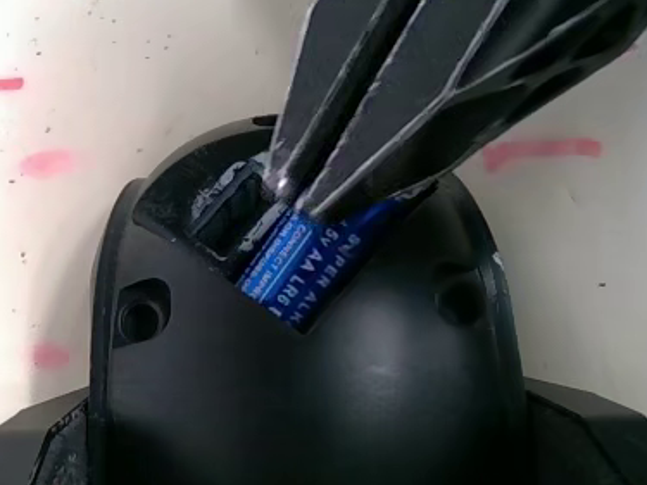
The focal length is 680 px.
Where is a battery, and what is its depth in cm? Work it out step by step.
Location: (318, 263)
Edges: (287, 217), (351, 269)
Size in pixels = √((351 − 287)² + (269 − 217)²) = 82 px
Real size ≈ 1.0 cm
Depth = focal length × real size ÷ size in pixels = 680 × 1.0 ÷ 82 = 8.3 cm
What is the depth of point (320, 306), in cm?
8.2
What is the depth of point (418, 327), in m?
0.082
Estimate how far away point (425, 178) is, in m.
0.082
